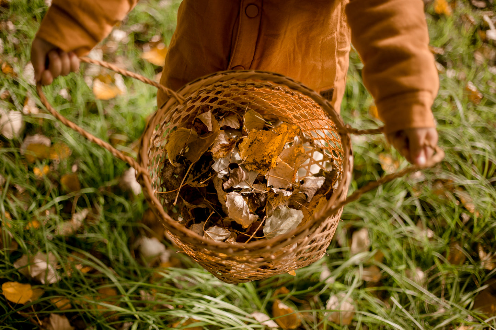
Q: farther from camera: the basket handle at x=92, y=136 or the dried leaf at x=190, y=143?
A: the dried leaf
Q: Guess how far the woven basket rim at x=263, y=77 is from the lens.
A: 17 inches
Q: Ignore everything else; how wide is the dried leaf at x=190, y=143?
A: 2 inches
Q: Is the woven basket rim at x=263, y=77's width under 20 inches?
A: yes
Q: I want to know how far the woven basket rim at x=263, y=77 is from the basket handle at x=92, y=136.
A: 8 inches
